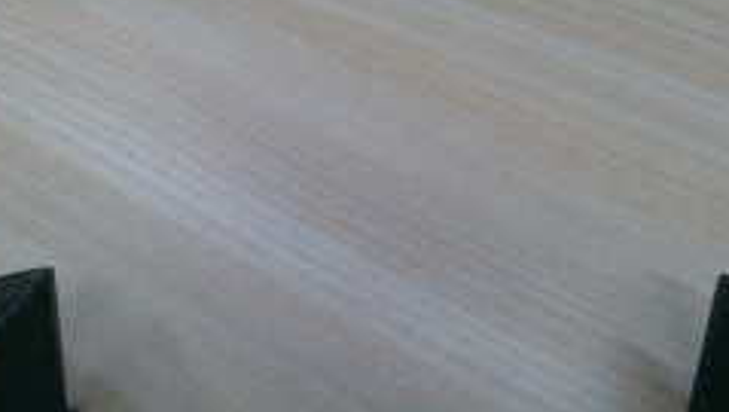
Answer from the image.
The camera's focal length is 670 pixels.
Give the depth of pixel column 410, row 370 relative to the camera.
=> around 10.2 centimetres
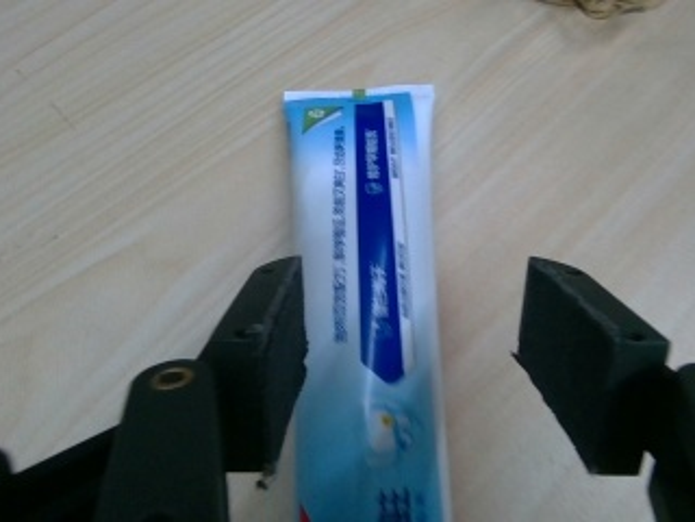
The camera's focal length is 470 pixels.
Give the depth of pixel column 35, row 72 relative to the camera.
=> around 20.6 centimetres
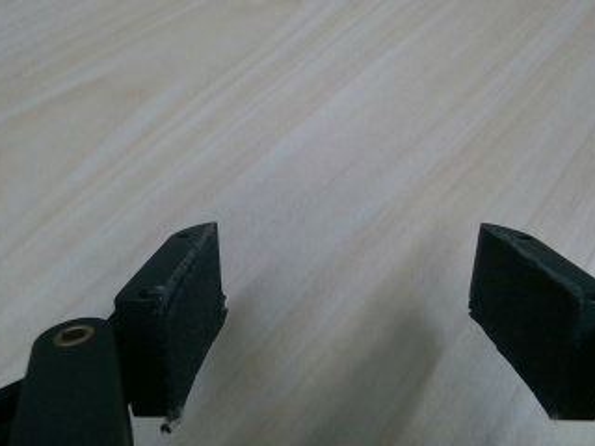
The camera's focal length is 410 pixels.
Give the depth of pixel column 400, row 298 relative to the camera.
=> around 12.1 centimetres
